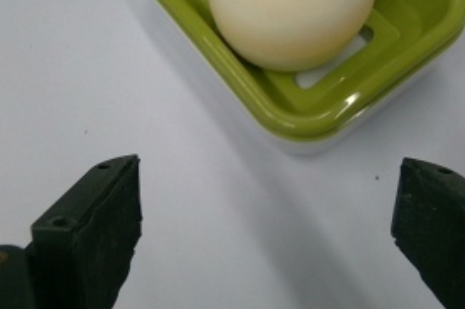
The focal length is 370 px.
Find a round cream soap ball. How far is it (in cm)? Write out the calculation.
Pixel: (291, 4)
Edges: (210, 10), (371, 10)
Apparent size = 371 - 210 = 161 px
Real size ≈ 6.2 cm
Depth = focal length × real size / apparent size = 370 × 6.2 / 161 = 14.2 cm
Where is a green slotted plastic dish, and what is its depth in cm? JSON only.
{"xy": [416, 41], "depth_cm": 13.5}
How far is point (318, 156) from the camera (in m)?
0.16
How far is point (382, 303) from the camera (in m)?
0.14
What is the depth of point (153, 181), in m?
0.17
